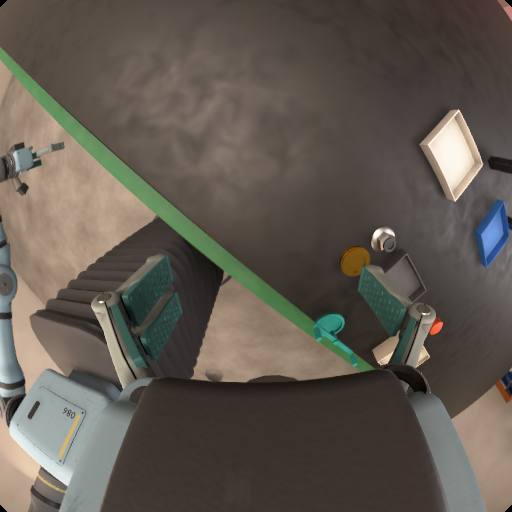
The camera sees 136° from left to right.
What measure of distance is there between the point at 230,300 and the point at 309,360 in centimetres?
94.6

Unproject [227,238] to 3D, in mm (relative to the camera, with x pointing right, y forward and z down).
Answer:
(-47, 355, -29)

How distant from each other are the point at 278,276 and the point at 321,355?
1.650 m

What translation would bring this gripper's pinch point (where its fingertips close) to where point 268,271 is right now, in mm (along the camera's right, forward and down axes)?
(15, 248, 11)

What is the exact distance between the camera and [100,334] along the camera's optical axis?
0.255 m

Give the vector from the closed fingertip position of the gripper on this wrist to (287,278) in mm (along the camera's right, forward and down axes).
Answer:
(50, 252, 24)

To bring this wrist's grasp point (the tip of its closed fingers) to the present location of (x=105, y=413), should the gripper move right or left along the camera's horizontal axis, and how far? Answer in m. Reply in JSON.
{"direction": "left", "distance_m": 0.041}

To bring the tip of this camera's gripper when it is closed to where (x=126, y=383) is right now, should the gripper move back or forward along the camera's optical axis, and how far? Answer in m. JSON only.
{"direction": "back", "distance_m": 0.085}

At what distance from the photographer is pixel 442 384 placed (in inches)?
24.69

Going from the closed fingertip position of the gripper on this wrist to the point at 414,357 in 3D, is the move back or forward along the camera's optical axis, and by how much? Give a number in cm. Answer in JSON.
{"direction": "back", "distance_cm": 7.2}

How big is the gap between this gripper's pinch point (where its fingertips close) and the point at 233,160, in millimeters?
237

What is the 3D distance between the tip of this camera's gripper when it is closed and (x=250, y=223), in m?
0.223

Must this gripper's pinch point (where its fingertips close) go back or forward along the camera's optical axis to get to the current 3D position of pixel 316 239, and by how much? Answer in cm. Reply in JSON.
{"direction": "forward", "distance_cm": 21.9}

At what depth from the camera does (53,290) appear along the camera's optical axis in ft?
5.122

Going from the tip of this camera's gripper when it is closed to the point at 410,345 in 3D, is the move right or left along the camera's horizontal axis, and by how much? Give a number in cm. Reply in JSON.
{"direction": "right", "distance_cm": 5.1}

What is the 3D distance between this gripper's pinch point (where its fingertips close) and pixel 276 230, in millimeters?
224

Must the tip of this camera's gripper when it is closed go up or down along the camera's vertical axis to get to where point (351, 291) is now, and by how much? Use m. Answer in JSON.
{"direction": "down", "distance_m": 0.054}

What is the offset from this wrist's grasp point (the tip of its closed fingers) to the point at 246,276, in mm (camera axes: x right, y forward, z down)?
(-27, 311, 26)

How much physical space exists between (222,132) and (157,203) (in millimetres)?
192

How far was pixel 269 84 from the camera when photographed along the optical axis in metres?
0.247
